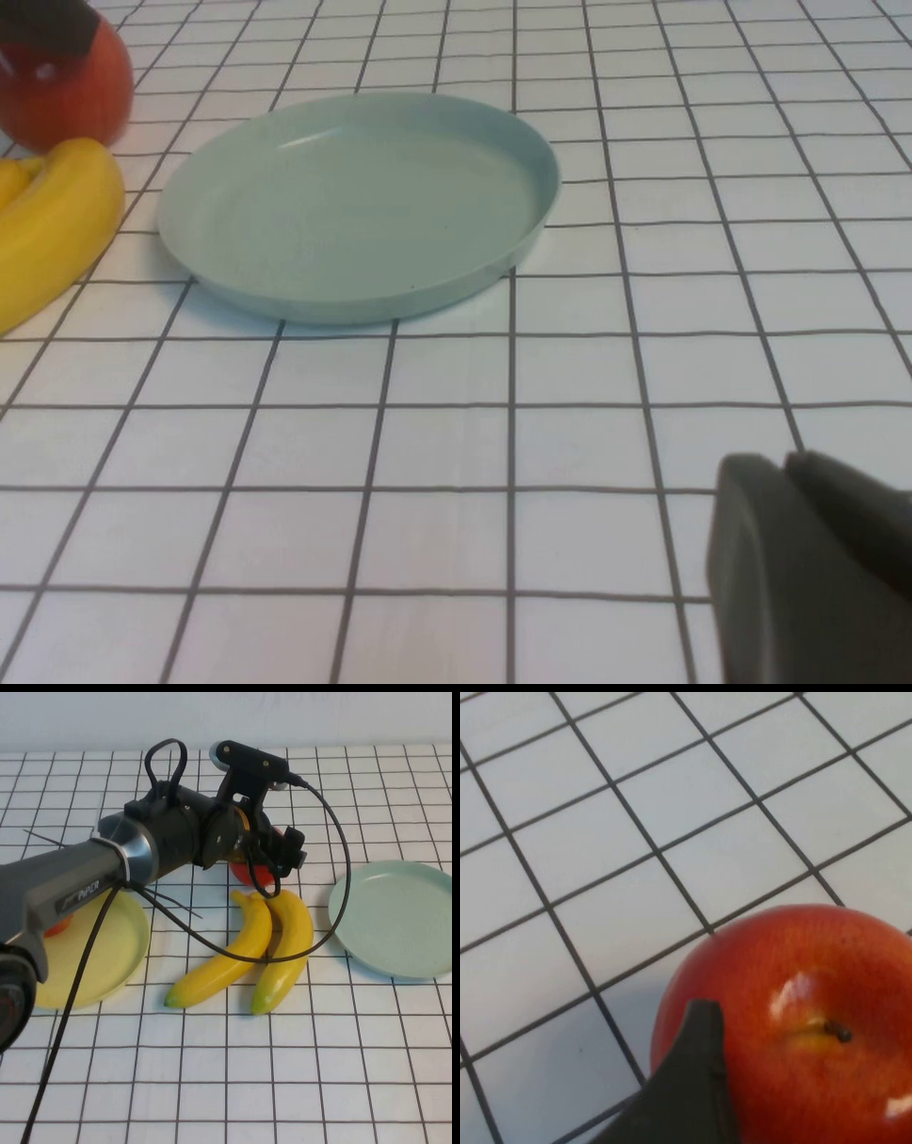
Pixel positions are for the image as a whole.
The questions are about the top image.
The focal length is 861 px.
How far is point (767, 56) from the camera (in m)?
0.531
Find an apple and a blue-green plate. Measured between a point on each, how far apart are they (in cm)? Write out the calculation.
Apple: at (65, 85), depth ~ 42.3 cm
Blue-green plate: at (357, 199), depth ~ 42.4 cm
Offset across the image ~ 15.2 cm
Depth offset = 42.4 - 42.3 = 0.1 cm
Distance = sqrt(offset across the image**2 + depth offset**2) = sqrt(15.2**2 + 0.1**2) = 15.2 cm
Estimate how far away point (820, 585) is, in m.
0.077
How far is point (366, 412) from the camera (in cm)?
31.6
